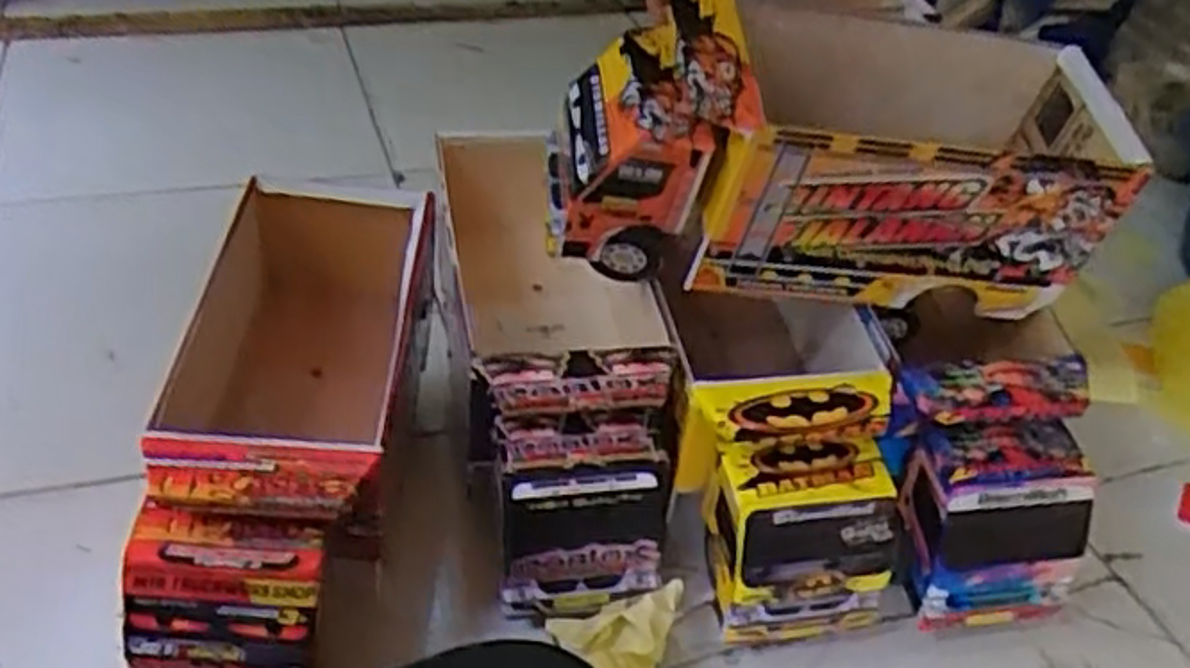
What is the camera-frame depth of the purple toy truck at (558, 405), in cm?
77.4
